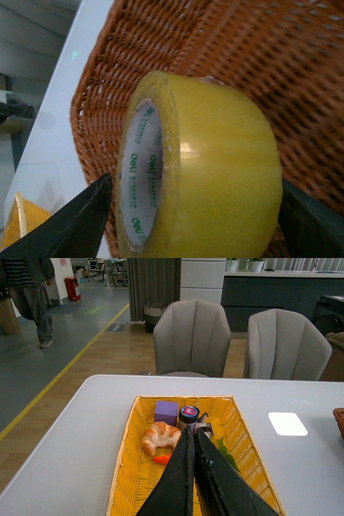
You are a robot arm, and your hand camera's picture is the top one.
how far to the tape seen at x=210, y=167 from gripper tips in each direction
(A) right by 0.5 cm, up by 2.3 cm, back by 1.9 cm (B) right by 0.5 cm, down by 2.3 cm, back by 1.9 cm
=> (A)
